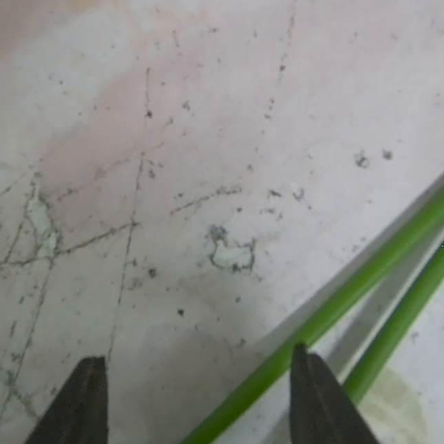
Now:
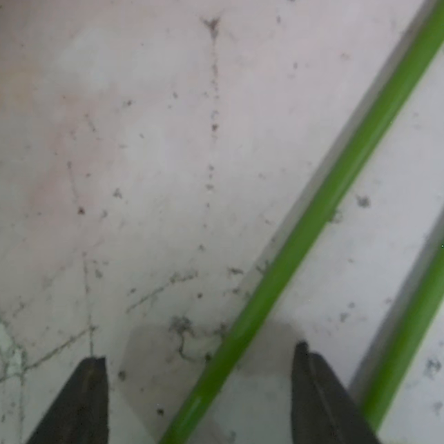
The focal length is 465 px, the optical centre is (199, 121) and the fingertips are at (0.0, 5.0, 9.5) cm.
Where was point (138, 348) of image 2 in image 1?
[173, 248]
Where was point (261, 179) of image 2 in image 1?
[311, 120]
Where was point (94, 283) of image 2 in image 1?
[145, 182]
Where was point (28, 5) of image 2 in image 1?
out of view
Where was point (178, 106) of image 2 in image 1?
[256, 43]
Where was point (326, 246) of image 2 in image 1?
[352, 186]
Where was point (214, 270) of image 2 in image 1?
[256, 189]
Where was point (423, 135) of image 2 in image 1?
[439, 112]
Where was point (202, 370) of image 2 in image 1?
[228, 278]
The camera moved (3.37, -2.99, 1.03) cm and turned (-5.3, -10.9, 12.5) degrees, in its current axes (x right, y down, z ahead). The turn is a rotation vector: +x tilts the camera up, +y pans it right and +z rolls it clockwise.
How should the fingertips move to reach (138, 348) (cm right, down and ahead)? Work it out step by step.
Same point in image 1: (173, 248)
Lens distortion: small
With the camera's turn undone = (173, 248) rotated by (5.3, 10.9, -12.5) degrees = (284, 197)
Parallax in y = 197 - 348 = -151 px
Pixels from centre = 197 - 121 = 76 px
Depth = (focal length * move down - pixels from centre * move ahead) / parallax = (465 * (-2.99) - 76 * 1.03) / (-151) = (-1390.35 - 78.28) / (-151) = -1468.63 / (-151) = 9.7 cm
Right of the camera: about -1.3 cm
Down from the camera: about 4.4 cm
Offset = (right, down, depth) - fingertips = (-1.3, 4.4, 9.7) - (0.0, 5.0, 9.5) = (-1.3, -0.6, 0.2) cm
Would the fingertips close on that exact spot? yes
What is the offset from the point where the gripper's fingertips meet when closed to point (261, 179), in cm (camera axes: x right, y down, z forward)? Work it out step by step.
Same point in image 1: (311, 120)
Lens distortion: small
With the camera's turn undone = (311, 120) rotated by (5.3, 10.9, -12.5) degrees = (403, 39)
Parallax in x = 403 - 261 = 142 px
Pixels from centre = 403 - 199 = 204 px
Depth = (focal length * move right - pixels from centre * move ahead) / parallax = (465 * 3.37 - 204 * 1.03) / 142 = (1567.05 - 210.12) / 142 = 1356.93 / 142 = 9.6 cm
Right of the camera = (x - centre x) * depth / focal length = (261 - 199) * 9.6 / 465 = 1.3 cm
Down from the camera = (y - centre y) * depth / focal length = (179 - 121) * 9.6 / 465 = 1.2 cm
Offset = (right, down, depth) - fingertips = (1.3, 1.2, 9.6) - (0.0, 5.0, 9.5) = (1.3, -3.8, 0.1) cm
Would the fingertips close on that exact spot? no
